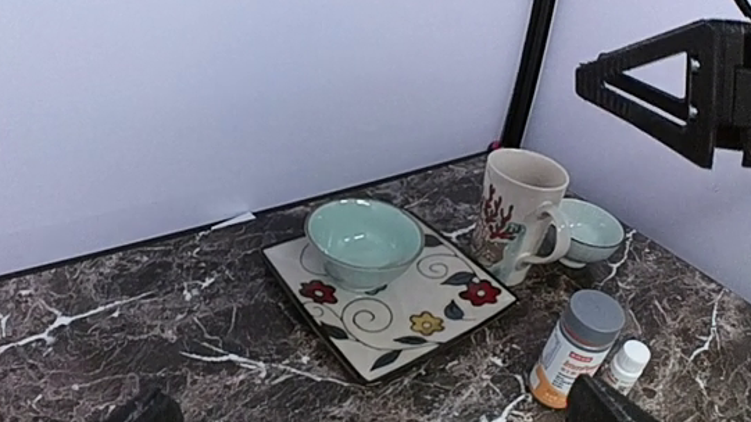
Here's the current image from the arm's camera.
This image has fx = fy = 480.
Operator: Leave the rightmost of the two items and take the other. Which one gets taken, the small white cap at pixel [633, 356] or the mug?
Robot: the mug
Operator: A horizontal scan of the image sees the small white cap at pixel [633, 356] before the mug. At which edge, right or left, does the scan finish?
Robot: left
